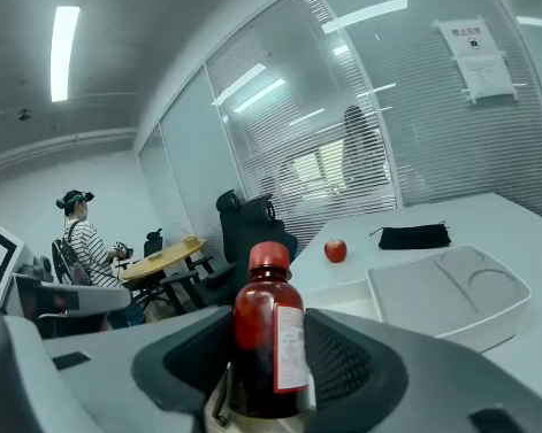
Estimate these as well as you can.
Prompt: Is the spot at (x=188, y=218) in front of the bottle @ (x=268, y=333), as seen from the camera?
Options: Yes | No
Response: No

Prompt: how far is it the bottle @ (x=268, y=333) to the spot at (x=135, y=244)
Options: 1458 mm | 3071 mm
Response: 3071 mm

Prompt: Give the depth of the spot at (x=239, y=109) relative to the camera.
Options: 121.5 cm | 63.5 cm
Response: 121.5 cm

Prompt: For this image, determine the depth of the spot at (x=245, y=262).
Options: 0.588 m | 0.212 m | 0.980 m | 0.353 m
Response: 0.980 m

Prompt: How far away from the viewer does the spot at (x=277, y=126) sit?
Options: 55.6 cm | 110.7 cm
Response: 110.7 cm

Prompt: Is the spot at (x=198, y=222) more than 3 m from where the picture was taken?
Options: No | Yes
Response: No

